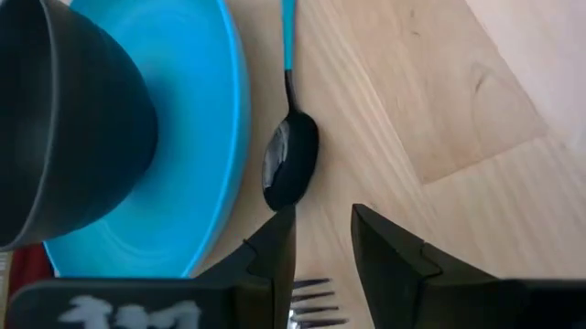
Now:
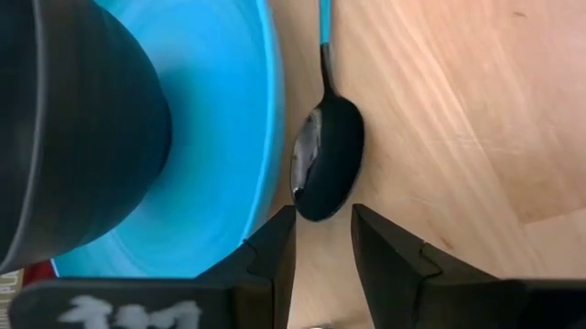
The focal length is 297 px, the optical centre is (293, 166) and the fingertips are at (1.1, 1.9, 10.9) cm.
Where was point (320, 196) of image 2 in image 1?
[285, 191]
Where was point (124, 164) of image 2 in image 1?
[119, 158]
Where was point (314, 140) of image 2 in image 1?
[280, 148]
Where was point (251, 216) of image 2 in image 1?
[218, 204]
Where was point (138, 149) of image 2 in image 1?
[130, 146]
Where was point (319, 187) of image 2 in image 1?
[284, 185]
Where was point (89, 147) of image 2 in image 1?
[91, 143]
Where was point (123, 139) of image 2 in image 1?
[118, 137]
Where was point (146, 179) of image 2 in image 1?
[136, 173]
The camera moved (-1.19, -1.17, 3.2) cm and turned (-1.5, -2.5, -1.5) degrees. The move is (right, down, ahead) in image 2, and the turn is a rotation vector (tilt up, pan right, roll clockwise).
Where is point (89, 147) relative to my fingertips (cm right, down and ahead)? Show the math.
Match in image 1: (91, 143)
Lens distortion: small
With the camera's turn undone = (91, 143) rotated by (1.5, 2.5, 1.5) degrees = (110, 131)
Disparity in x = 110 − 89 = 21 px
Pixels from centre = 110 − 293 = -183 px
Depth = (focal length × move right − pixels from centre × move ahead) ÷ disparity = (297 × (-1.19) − (-183) × 3.2) ÷ 21 = (-353.43 − (-585.6)) ÷ 21 = 232.17 ÷ 21 = 11.1 cm
Right of the camera = (x − centre x) × depth ÷ focal length = (89 − 293) × 11.1 ÷ 297 = -7.6 cm
Down from the camera = (y − centre y) × depth ÷ focal length = (147 − 166) × 11.1 ÷ 297 = -0.7 cm
From the fingertips = (right, down, depth) − fingertips = (-7.6, -0.7, 11.1) − (1.1, 1.9, 10.9) = (-8.7, -2.6, 0.2) cm
Between the fingers? no
